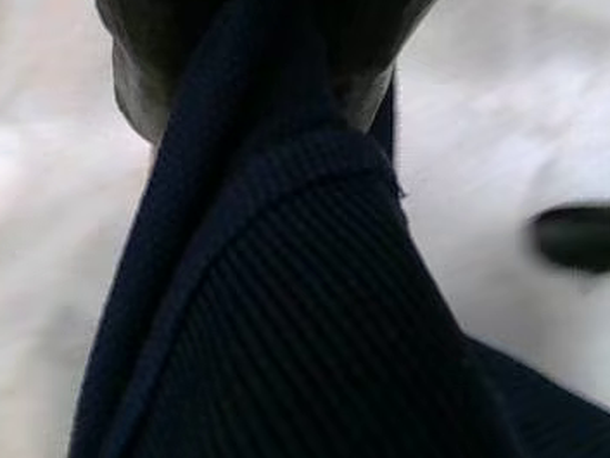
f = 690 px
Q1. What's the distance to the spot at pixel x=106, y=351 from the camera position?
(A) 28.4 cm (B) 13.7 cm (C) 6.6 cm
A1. (C) 6.6 cm

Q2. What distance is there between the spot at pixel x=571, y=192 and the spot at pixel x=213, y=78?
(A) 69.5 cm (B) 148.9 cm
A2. (A) 69.5 cm

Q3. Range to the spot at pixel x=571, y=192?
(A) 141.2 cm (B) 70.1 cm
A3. (B) 70.1 cm

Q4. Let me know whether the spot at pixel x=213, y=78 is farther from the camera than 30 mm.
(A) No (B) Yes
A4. (B) Yes

